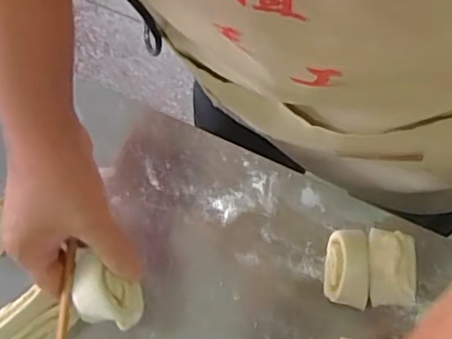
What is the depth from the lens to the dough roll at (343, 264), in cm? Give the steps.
Edges: (347, 229), (346, 306)
Actual span across the line of sight ≈ 6.8 cm
Span in the image = √((347 - 346)² + (306 - 229)²) = 77 px
Focal length ≈ 570 px
Depth = focal length · actual span / span in the image = 570 · 6.8 / 77 = 50.3 cm
